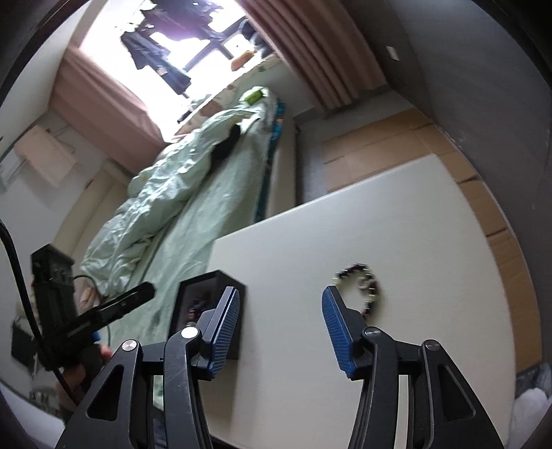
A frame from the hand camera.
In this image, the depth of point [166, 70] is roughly 132.0 centimeters.
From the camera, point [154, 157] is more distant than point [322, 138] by 47.6 centimeters.
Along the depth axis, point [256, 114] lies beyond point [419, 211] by 69.1 centimeters.
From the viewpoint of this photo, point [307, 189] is 107.5 centimeters away.
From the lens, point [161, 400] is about 26.5 centimeters away.
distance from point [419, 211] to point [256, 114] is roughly 92.7 centimeters
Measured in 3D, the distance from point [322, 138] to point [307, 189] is 45.9 centimeters.
